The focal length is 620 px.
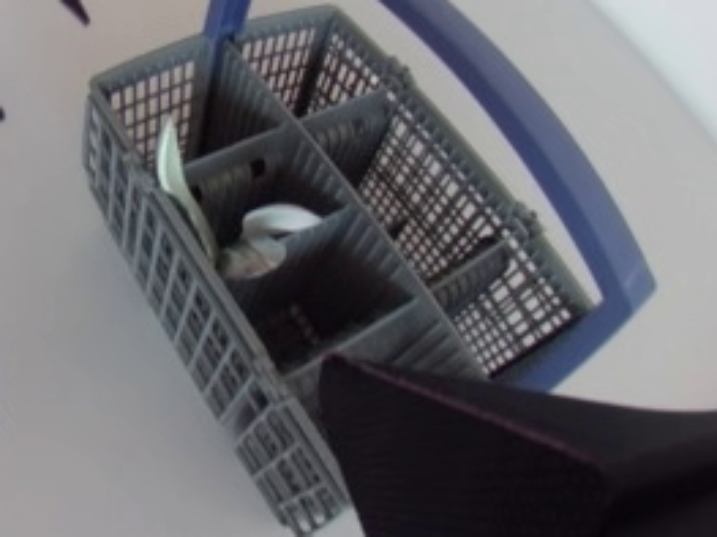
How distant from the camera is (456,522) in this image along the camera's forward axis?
3.03 inches

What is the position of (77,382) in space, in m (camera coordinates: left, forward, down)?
(0.145, 0.301, 0.064)

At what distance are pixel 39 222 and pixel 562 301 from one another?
29.5cm

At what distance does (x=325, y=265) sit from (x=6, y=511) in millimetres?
203

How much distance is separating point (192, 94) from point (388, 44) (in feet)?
0.82

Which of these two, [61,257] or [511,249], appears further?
[61,257]

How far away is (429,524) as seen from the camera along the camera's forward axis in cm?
8.4

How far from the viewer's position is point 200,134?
0.34 meters

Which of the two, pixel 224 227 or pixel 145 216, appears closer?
pixel 145 216

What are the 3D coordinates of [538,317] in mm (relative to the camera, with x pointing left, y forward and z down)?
(-92, 306, 25)

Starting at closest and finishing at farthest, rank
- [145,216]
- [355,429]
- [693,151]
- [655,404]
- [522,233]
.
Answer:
[355,429] < [145,216] < [522,233] < [655,404] < [693,151]

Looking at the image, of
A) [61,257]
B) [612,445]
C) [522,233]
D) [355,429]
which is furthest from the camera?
[61,257]

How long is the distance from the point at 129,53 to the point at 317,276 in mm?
243

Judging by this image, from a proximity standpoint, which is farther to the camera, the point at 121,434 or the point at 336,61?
the point at 336,61

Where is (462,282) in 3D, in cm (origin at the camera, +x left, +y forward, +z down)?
(-4.8, 28.2, 0.7)

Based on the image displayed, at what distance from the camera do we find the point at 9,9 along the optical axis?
1.326ft

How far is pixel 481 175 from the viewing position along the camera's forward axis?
0.988ft

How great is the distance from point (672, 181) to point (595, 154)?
0.10 m

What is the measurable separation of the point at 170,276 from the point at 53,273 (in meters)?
0.11

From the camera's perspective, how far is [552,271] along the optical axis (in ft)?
0.95

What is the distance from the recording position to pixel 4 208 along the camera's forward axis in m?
0.33

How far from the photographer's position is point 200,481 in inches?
11.87

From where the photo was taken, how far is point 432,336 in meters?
0.26
